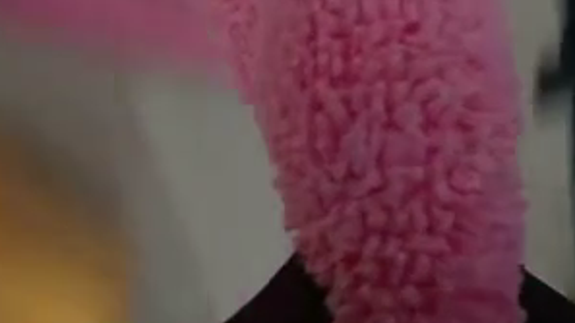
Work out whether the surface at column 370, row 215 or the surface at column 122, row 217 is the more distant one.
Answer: The surface at column 122, row 217
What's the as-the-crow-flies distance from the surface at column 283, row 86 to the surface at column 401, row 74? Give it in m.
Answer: Around 0.015m
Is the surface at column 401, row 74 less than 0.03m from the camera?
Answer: No
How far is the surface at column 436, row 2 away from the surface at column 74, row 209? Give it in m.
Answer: Around 0.192m
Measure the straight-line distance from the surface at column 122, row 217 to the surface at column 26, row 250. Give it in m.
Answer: Around 0.035m
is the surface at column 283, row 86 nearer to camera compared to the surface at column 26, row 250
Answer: Yes
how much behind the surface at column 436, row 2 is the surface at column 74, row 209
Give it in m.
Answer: Around 0.164m
